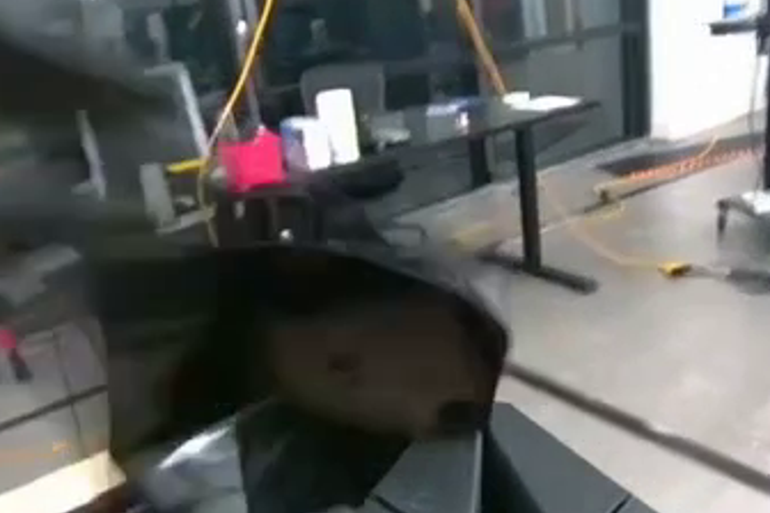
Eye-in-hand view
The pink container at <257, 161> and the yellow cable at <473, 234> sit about 189.0 centimetres from each other.
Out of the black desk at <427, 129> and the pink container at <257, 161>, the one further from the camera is the black desk.
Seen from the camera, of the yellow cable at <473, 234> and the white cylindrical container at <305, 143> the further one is the yellow cable.
